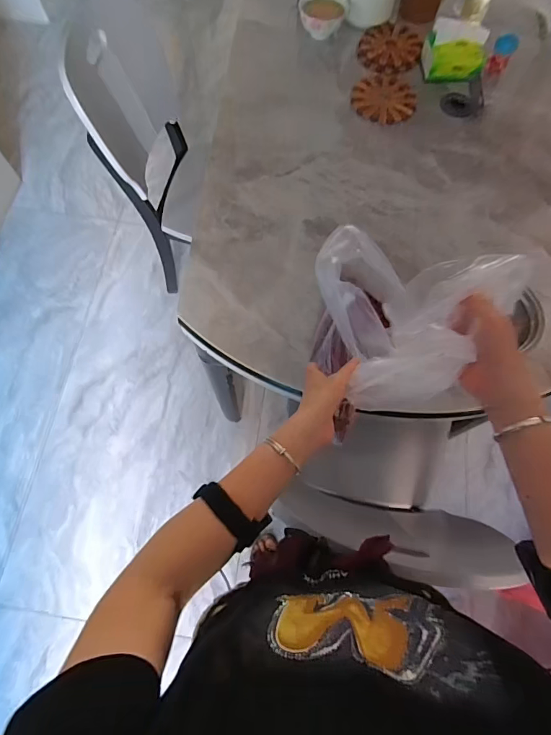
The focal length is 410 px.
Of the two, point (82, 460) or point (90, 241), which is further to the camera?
point (90, 241)

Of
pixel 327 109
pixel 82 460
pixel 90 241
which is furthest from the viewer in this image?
pixel 90 241

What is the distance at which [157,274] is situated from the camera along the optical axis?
65.06 inches

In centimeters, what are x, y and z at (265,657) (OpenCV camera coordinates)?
(-0.6, 16.4, 23.2)

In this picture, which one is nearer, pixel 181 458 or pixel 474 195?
pixel 474 195

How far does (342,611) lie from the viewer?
0.930ft

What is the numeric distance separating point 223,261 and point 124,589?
2.105 ft

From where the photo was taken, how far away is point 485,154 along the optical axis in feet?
3.028

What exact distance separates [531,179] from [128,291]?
1376mm

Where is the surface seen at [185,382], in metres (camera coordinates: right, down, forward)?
(-0.324, 0.053, 1.480)

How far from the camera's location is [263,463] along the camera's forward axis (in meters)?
0.423

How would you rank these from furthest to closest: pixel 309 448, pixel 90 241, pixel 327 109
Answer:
1. pixel 90 241
2. pixel 327 109
3. pixel 309 448

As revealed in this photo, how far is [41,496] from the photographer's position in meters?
1.367

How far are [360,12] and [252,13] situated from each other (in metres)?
0.295

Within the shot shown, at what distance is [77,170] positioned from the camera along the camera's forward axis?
1.839 metres

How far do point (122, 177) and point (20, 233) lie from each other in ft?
2.876

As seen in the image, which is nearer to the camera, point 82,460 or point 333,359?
point 333,359

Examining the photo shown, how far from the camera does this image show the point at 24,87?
195.6cm

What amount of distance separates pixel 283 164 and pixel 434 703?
38.09 inches

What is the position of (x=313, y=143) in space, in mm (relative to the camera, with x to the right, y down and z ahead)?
(89, -527, 964)

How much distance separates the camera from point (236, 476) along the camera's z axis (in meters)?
0.413

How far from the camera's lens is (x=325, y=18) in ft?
3.358

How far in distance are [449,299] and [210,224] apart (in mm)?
588
